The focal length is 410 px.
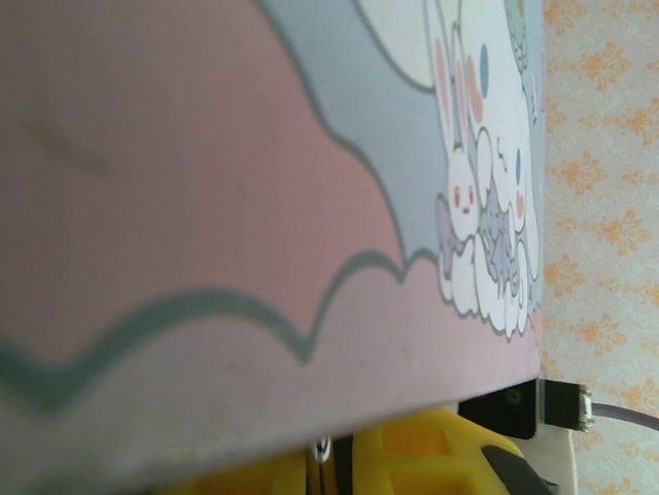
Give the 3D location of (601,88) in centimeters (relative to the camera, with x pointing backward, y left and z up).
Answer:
(-53.4, -36.9, 21.3)

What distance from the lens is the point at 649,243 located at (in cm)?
52.0

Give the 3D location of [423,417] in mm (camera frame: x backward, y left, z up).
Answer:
(-72, -18, -30)

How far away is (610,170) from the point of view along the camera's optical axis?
1.754ft

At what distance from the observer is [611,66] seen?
1.733 feet

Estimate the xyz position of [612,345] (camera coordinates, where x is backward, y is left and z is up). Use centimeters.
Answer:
(-54.3, -38.9, -13.2)

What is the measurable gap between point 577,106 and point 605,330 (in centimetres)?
30.7

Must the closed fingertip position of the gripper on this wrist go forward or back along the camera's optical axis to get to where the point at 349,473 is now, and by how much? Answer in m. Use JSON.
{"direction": "back", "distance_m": 0.034}

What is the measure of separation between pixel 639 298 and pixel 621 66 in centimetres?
30.4

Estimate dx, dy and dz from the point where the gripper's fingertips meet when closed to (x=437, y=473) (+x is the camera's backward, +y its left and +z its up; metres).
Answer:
(0.036, -0.015, 0.002)

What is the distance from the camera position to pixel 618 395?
54.3 cm

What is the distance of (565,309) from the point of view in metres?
0.565

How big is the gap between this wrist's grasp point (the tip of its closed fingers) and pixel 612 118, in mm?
615

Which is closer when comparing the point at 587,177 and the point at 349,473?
the point at 349,473

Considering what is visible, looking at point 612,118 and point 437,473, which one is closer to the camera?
point 437,473

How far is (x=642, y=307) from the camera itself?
52.6 centimetres

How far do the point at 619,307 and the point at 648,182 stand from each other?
0.550 ft

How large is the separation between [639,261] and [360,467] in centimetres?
62.0

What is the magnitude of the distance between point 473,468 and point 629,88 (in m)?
0.643

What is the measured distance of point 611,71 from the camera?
52.9 cm

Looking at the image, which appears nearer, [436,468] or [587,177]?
[436,468]

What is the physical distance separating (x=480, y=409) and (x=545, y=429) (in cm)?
3.2

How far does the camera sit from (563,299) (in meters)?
0.565

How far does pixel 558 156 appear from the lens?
22.06 inches
